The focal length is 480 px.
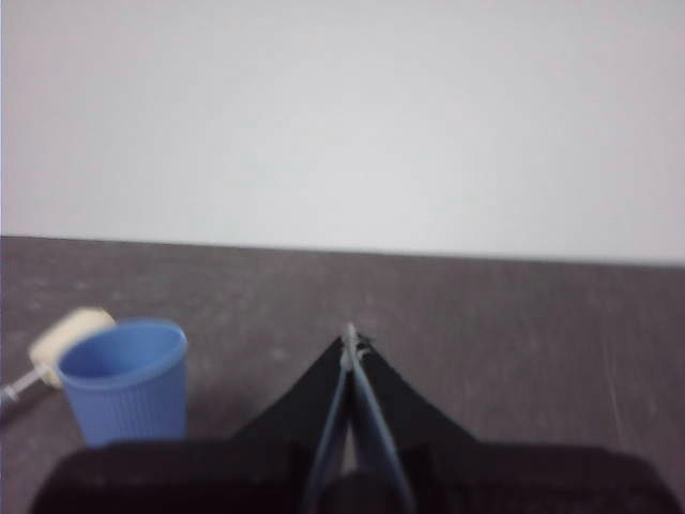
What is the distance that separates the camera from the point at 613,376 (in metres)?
0.459

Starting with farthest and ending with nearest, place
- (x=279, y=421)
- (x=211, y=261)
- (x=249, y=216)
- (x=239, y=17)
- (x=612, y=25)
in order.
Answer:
(x=249, y=216), (x=211, y=261), (x=239, y=17), (x=612, y=25), (x=279, y=421)

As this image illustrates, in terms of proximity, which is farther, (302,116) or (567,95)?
(302,116)

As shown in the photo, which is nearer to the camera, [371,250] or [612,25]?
[612,25]

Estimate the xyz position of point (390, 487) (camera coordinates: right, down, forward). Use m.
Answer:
(0.007, 0.039, 0.081)

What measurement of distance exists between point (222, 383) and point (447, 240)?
440 mm

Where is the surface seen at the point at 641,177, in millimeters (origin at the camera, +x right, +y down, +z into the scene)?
(410, -111, 685)

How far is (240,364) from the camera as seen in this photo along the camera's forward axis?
494 mm

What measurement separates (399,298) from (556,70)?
0.370 m

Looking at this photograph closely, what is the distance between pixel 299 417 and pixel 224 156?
29.09 inches

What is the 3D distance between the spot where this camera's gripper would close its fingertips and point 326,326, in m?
0.434

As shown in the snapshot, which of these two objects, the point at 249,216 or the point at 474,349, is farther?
the point at 249,216

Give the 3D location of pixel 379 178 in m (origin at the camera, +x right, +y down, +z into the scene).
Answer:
(0.044, -0.120, 0.750)

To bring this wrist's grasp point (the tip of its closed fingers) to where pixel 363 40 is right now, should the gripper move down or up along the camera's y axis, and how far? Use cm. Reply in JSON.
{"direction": "up", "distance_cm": 32.6}

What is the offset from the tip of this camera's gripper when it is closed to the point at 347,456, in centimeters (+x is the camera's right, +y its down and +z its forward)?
(-0.3, 11.9, 21.5)

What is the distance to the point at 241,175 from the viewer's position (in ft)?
2.565

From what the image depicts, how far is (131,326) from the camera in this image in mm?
347

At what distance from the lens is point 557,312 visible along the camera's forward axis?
1.901 ft

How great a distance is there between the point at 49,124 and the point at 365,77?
1.741 feet

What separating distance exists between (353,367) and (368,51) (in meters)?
0.649

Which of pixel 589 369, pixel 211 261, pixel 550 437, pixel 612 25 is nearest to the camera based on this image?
pixel 550 437

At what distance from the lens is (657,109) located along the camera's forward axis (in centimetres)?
64.8

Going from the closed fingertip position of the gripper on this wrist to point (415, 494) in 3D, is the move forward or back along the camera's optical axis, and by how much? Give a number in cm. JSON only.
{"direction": "back", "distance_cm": 6.7}

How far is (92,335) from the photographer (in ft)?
1.073

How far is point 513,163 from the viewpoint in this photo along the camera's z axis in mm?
708

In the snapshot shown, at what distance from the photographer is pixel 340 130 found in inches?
28.72

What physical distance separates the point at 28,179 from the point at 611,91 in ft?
3.073
